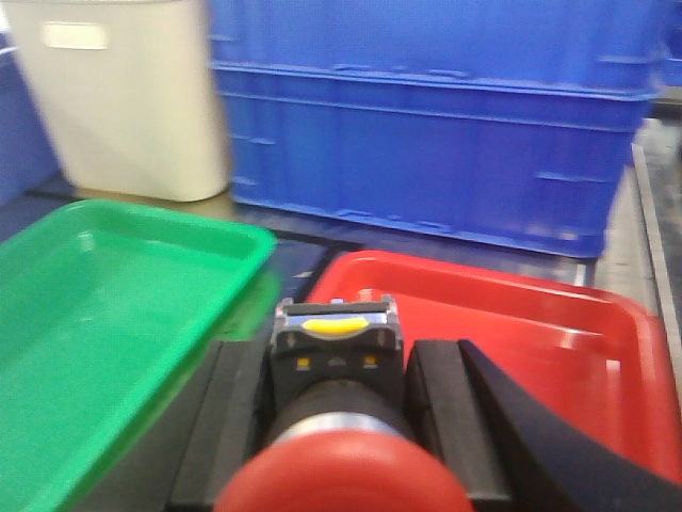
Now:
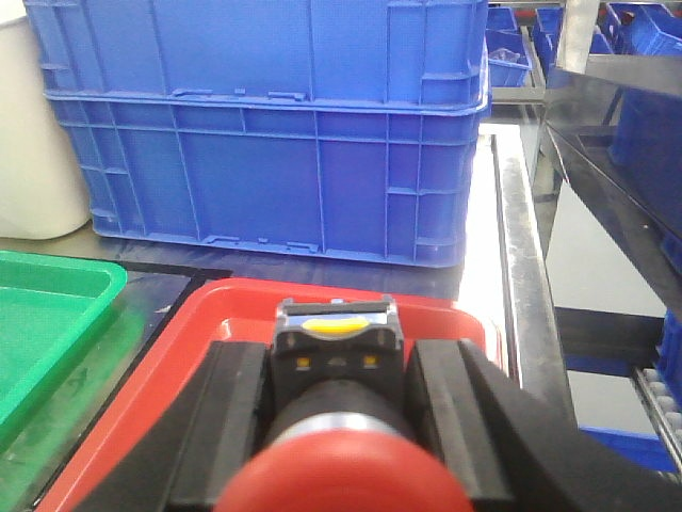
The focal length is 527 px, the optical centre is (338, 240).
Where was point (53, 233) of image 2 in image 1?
[195, 196]
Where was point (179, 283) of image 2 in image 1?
[314, 251]
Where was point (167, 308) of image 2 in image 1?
[306, 274]
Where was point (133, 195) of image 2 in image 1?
[277, 165]
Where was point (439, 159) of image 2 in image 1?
[601, 145]
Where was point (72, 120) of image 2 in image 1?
[231, 89]
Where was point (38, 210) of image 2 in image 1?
[188, 174]
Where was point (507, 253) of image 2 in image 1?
[656, 248]
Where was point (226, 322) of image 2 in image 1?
[365, 292]
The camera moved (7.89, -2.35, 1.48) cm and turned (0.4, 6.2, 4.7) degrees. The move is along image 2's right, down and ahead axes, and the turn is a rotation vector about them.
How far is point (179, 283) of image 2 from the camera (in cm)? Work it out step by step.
Same point in image 1: (314, 251)
Lens distortion: small
Corrected for the turn = (314, 251) rotated by (-0.4, -6.2, -4.7) degrees = (258, 259)
Shift in x = 258 - 179 = 79 px
Pixels from centre = 258 - 338 = -80 px
Depth = (focal length * move right - pixels from centre * move ahead) / shift = (527 * 7.89 - (-80) * 1.48) / 79 = (4158.03 - (-118.4)) / 79 = 4276.43 / 79 = 54.1 cm
